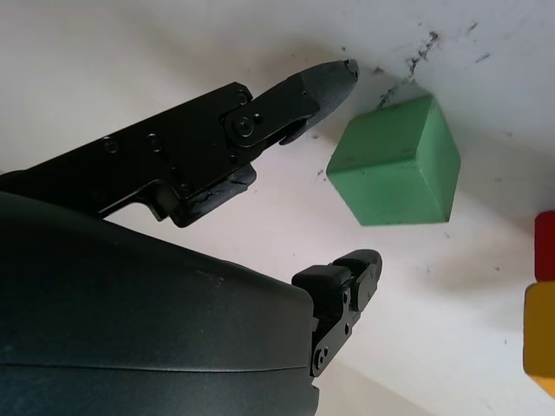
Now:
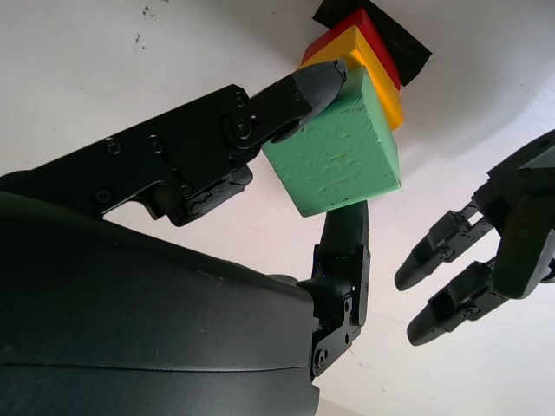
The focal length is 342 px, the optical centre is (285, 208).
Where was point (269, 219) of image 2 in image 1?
[422, 313]
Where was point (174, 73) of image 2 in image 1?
[343, 202]
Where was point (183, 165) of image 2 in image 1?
on the gripper
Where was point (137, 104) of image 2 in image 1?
[297, 214]
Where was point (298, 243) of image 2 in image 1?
[451, 335]
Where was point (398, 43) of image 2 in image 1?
out of view
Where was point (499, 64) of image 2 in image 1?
out of view
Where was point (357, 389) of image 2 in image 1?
out of view
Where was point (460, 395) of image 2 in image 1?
out of view
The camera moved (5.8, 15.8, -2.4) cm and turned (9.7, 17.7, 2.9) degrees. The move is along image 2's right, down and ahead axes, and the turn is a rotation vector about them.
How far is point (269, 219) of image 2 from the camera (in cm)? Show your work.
Same point in image 1: (422, 313)
Lens distortion: small
With the camera's turn undone = (422, 313) rotated by (-9.7, -17.7, -2.9) degrees = (321, 365)
Shift in y = 365 - 219 = 146 px
Pixels from centre = 365 - 208 = 157 px
Depth = (focal length * move down - pixels from centre * move ahead) / shift = (342 * 15.8 - 157 * (-2.4)) / 146 = (5403.6 - (-376.8)) / 146 = 5780.4 / 146 = 39.6 cm
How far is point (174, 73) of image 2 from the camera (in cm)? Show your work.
Same point in image 1: (343, 202)
Lens distortion: small
With the camera's turn undone = (343, 202) rotated by (-9.7, -17.7, -2.9) degrees = (237, 260)
Shift in y = 260 - 73 = 187 px
Pixels from centre = 260 - 208 = 52 px
Depth = (focal length * move down - pixels from centre * move ahead) / shift = (342 * 15.8 - 52 * (-2.4)) / 187 = (5403.6 - (-124.8)) / 187 = 5528.4 / 187 = 29.6 cm
